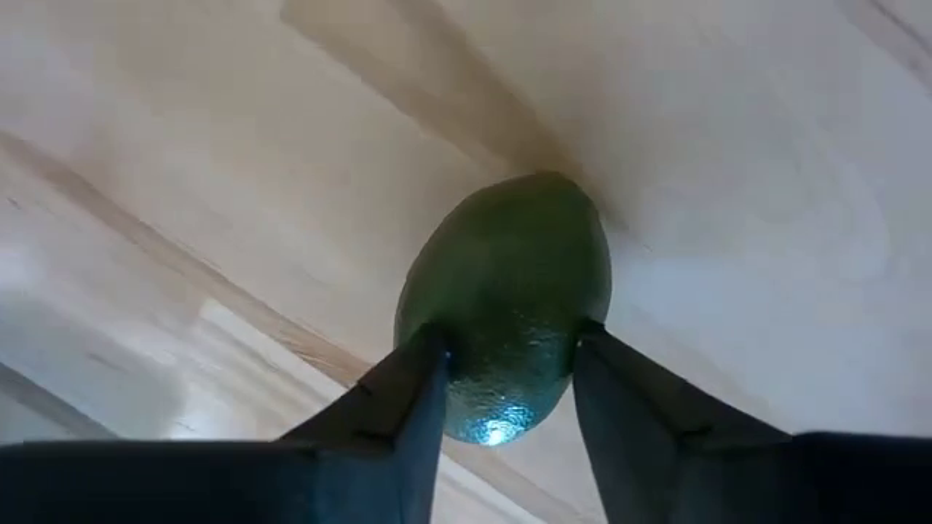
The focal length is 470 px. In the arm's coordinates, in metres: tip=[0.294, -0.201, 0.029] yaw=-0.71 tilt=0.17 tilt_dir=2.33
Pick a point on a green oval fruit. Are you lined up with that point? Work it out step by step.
Green oval fruit: at (507, 297)
Going straight down, the gripper lands at: (512, 348)
Gap right in the picture ≈ -0.002 m
Gap up in the picture ≈ 0.014 m
Picture right, in the arm's axes = (cos(yaw), sin(yaw)) = (cos(-0.71), sin(-0.71)) = (0.758, -0.652)
Picture up, in the arm's axes = (-sin(yaw), cos(yaw)) = (0.652, 0.758)
Move = gap right * picture right + gap up * picture up = -0.002 * (0.758, -0.652) + 0.014 * (0.652, 0.758) = (0.008, 0.012) m
New position = tip + move = (0.294, -0.201) + (0.008, 0.012) = (0.302, -0.189) m
Distance to move = sqrt(0.008^2 + 0.012^2) = 0.014 m
Lined up (within 0.02 m)? 0.014 < 0.02, so yes
